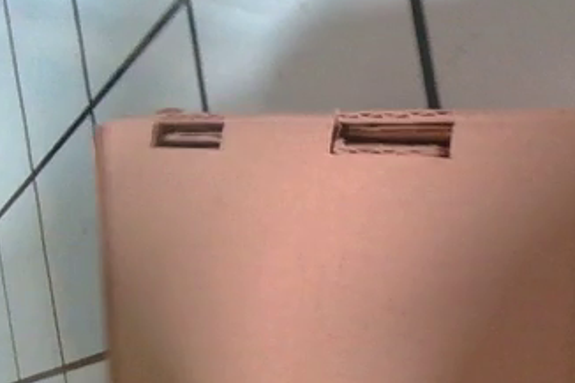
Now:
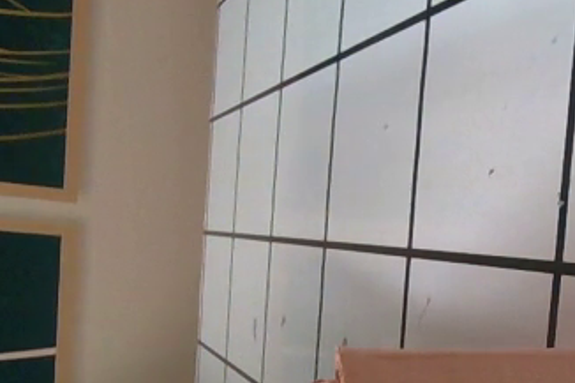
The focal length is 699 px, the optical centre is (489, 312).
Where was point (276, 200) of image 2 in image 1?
[15, 340]
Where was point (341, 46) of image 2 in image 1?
[33, 164]
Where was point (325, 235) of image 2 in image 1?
[62, 359]
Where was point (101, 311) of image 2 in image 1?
out of view
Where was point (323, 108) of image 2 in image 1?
[32, 231]
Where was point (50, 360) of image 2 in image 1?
out of view
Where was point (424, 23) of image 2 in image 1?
[90, 118]
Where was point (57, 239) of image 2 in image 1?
out of view
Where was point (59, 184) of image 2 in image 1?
out of view
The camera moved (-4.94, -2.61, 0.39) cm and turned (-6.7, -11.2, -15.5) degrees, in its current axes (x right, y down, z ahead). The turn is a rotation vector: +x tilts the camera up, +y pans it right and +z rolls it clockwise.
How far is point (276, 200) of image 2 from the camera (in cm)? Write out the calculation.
Match in image 1: (15, 340)
Lens distortion: too large to triangulate
Estimated depth ≈ 45.8 cm
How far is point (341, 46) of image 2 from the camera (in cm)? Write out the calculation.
Match in image 1: (33, 164)
Lens distortion: too large to triangulate
Estimated depth ≈ 37.1 cm
